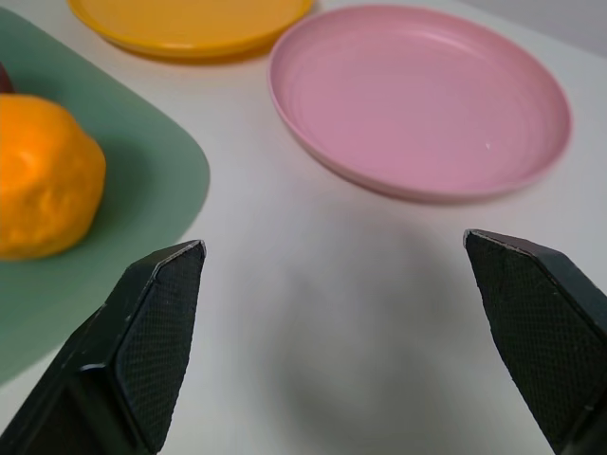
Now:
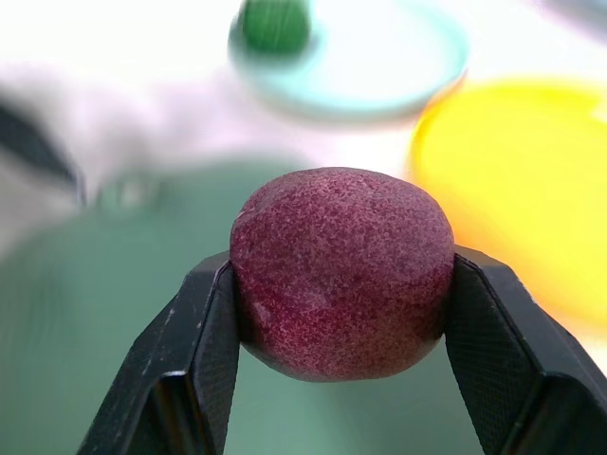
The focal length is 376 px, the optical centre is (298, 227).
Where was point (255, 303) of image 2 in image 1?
moved
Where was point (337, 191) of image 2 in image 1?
out of view
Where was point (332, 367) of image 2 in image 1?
moved
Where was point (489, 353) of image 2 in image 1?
on the gripper
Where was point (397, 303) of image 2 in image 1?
moved
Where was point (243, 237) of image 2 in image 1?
moved
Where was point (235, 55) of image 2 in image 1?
out of view
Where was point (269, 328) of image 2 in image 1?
moved
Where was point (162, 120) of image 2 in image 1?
out of view
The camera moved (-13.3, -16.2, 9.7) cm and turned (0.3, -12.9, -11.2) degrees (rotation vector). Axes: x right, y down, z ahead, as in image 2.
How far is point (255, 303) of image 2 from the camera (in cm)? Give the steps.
Match in image 1: it moved, so can't triangulate
Depth by eye ≈ 8.0 cm
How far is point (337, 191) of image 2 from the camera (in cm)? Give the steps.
Match in image 1: out of view, so can't triangulate
Depth by eye ≈ 8.4 cm
